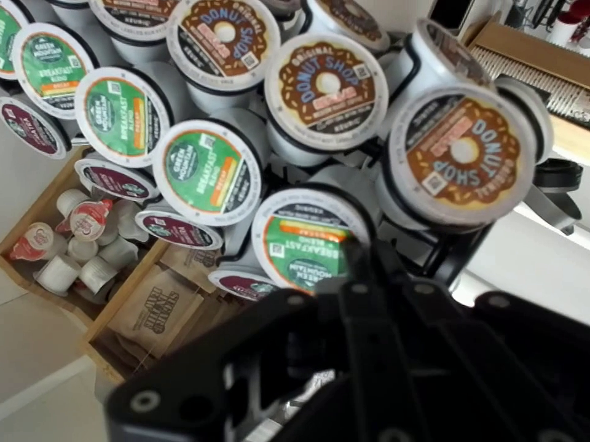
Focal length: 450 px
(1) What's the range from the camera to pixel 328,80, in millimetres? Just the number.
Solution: 162
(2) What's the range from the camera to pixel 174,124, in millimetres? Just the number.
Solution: 177
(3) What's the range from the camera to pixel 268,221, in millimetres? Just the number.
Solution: 169
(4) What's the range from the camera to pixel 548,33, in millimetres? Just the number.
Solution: 1820
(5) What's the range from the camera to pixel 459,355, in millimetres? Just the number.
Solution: 93
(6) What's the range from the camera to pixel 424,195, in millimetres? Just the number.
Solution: 151
